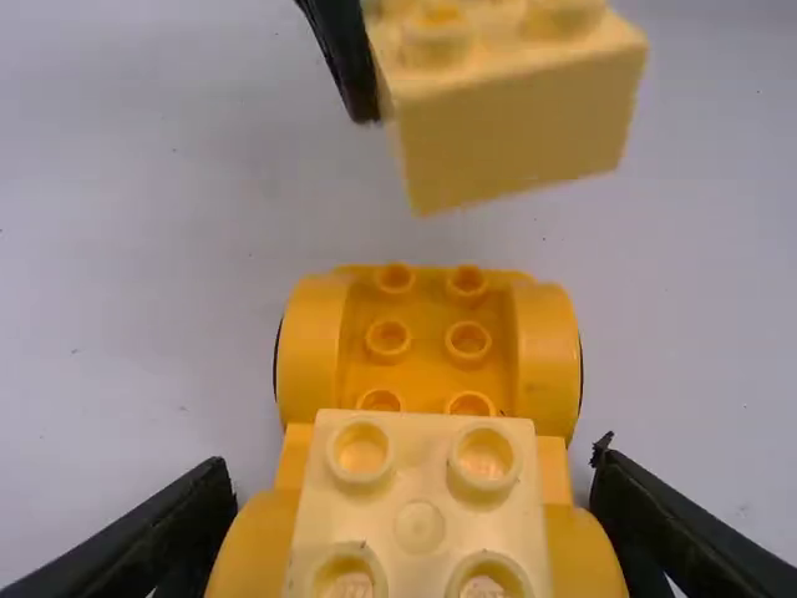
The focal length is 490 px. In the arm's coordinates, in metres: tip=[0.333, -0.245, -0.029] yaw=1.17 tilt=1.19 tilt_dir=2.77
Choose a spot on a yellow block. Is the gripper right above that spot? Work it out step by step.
Yellow block: pixel (420, 530)
Where the gripper would land: (411, 480)
Error right in the image ≈ 0.002 m
Error up in the image ≈ -0.019 m
Image right, in the arm's axes = (cos(yaw), sin(yaw)) = (cos(1.17), sin(1.17)) = (0.390, 0.921)
Image up, in the arm's axes = (-sin(yaw), cos(yaw)) = (-0.921, 0.390)
Move = error right · image right + error up · image up = 0.002 · (0.390, 0.921) + (-0.019) · (-0.921, 0.390) = (0.018, -0.006) m
Target = tip + move = (0.333, -0.245) + (0.018, -0.006) = (0.351, -0.251) m
Length of the move = √(0.018² + (-0.006)²) = 0.019 m
Lined up (within 0.02 m)? 0.019 < 0.02, so yes
